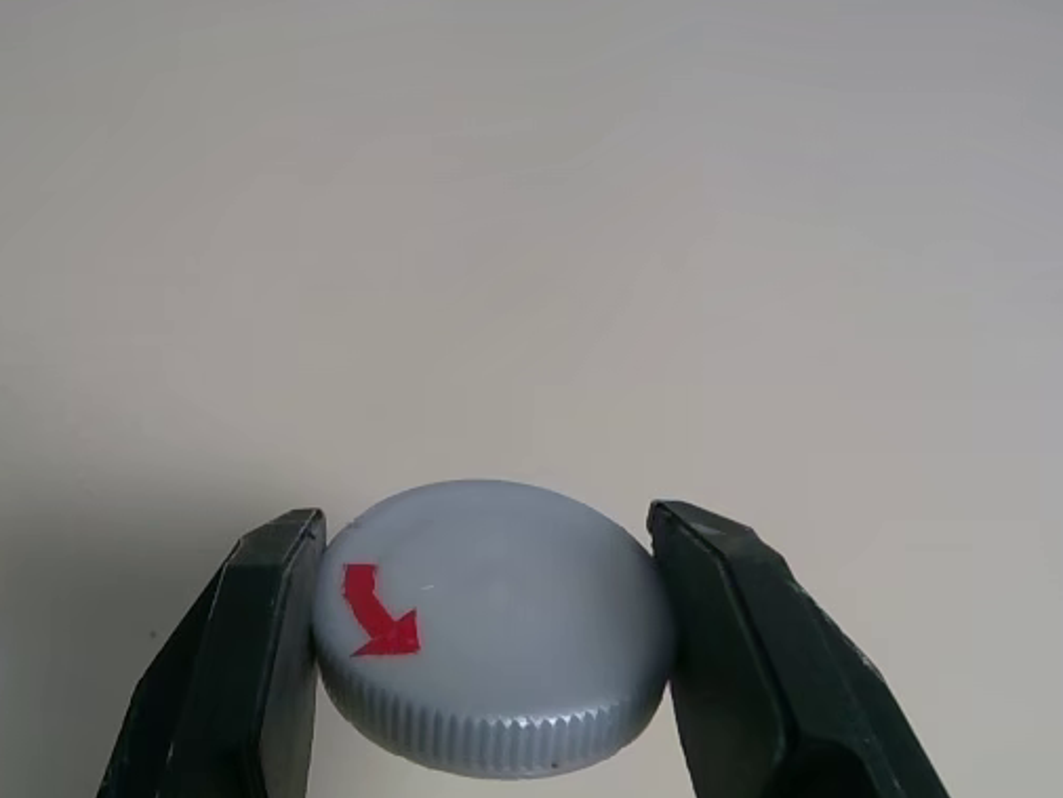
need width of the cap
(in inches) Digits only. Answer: 1.8
